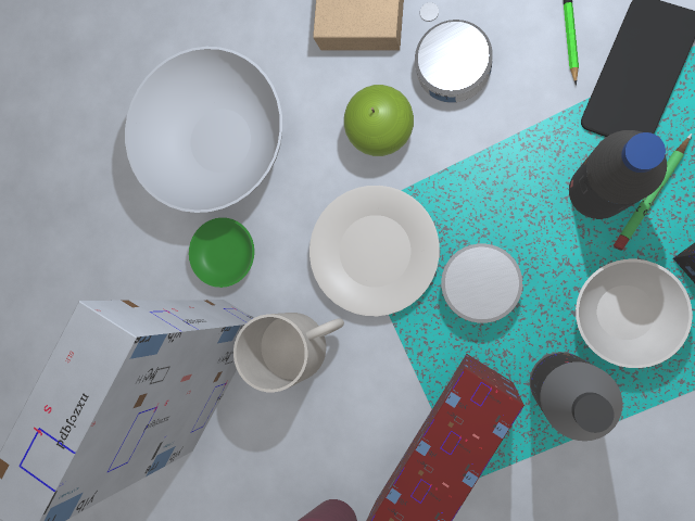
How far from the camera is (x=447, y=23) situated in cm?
68.9

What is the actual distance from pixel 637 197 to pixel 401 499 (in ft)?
1.108

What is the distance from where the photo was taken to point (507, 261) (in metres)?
0.661

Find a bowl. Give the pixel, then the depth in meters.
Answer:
(203, 129), 0.772 meters

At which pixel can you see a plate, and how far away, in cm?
[374, 251], 72.1 cm

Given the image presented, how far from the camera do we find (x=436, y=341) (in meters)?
0.706

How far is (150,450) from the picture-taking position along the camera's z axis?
2.030 feet

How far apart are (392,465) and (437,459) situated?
0.170 m

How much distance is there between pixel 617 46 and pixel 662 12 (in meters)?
0.057

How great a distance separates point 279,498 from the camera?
28.75 inches

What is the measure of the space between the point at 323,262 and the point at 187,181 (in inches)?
7.75

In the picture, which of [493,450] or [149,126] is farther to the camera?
[149,126]

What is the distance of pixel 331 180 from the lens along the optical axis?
74.1 centimetres

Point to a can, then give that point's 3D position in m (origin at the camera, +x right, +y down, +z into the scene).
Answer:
(453, 61), at (0.116, -0.218, 0.686)

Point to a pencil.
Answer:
[571,38]

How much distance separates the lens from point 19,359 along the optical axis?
808mm

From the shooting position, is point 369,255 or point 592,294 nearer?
point 592,294

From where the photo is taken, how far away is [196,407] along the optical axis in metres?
0.680

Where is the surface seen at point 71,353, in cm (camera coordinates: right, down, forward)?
(-21.0, 7.1, 47.7)

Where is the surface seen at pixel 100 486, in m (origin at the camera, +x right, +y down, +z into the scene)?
(-0.217, 0.199, 0.549)
